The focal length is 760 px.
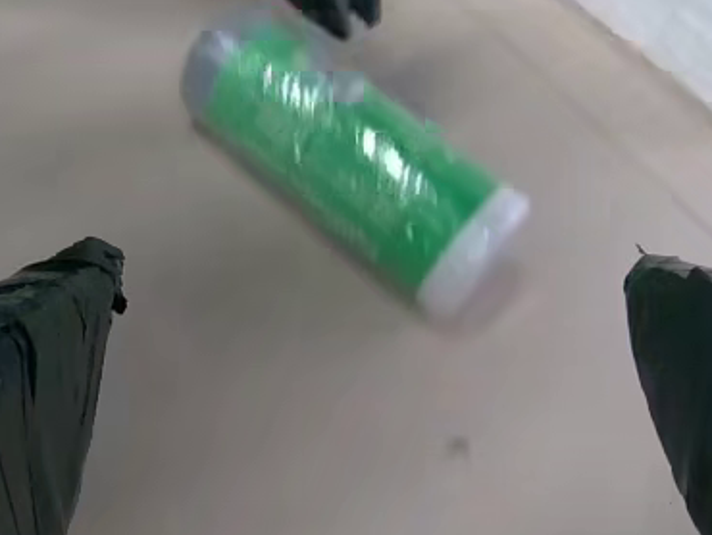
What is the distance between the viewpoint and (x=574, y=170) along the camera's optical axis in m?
0.351

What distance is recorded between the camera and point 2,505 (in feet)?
0.211

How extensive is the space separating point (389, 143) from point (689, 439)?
0.200 metres

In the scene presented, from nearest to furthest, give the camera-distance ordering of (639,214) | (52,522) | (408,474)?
1. (52,522)
2. (408,474)
3. (639,214)

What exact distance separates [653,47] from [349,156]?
221 millimetres

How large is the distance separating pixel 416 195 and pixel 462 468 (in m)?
0.094

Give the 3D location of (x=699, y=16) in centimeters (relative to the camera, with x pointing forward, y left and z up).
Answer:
(38.4, -17.1, 12.5)

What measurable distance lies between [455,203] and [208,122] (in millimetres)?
102

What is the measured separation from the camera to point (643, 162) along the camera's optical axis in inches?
14.55

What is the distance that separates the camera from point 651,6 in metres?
0.400

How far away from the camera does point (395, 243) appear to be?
0.274 metres

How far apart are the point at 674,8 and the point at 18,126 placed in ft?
1.054

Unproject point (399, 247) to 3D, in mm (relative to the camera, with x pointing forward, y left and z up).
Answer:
(274, -15, 7)

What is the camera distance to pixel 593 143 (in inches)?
14.51

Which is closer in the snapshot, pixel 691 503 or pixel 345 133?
pixel 691 503

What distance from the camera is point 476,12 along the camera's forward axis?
41.0 centimetres

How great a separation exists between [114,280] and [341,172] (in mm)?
186

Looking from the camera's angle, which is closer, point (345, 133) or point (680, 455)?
point (680, 455)

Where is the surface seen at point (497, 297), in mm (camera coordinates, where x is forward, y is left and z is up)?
(286, -51, -11)

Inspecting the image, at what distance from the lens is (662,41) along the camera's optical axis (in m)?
0.405

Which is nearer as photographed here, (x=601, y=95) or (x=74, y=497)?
(x=74, y=497)

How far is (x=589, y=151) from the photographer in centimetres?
36.3

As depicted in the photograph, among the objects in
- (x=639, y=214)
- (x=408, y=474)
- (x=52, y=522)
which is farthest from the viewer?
(x=639, y=214)
